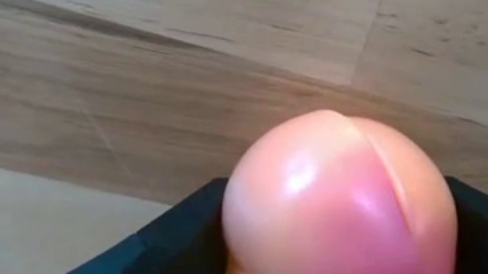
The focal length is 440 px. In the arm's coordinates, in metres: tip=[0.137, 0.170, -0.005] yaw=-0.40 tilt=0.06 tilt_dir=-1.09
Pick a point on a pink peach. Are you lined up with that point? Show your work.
Pink peach: pixel (338, 235)
Where the gripper would land: (338, 197)
Gap right in the image ≈ -0.003 m
Gap up in the image ≈ 0.011 m, after correcting for the viewing angle (in raw pixels, the point is below the landing spot)
Image right, in the arm's axes = (cos(yaw), sin(yaw)) = (cos(-0.40), sin(-0.40)) = (0.921, -0.389)
Image up, in the arm's axes = (-sin(yaw), cos(yaw)) = (0.389, 0.921)
Move = gap right · image right + gap up · image up = -0.003 · (0.921, -0.389) + 0.011 · (0.389, 0.921) = (0.002, 0.011) m
Target = tip + move = (0.137, 0.170) + (0.002, 0.011) = (0.139, 0.181) m
Length of the move = √(0.002² + 0.011²) = 0.011 m
Lined up (within 0.02 m)? 0.011 < 0.02, so yes
